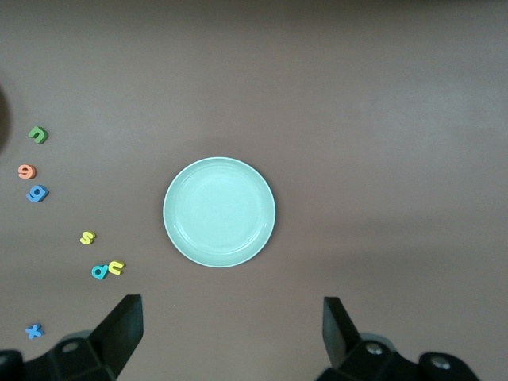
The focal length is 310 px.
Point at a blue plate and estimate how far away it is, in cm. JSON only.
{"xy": [219, 204], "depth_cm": 56.3}
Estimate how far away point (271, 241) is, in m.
0.577
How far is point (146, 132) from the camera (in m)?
0.553
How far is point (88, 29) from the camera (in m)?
0.533
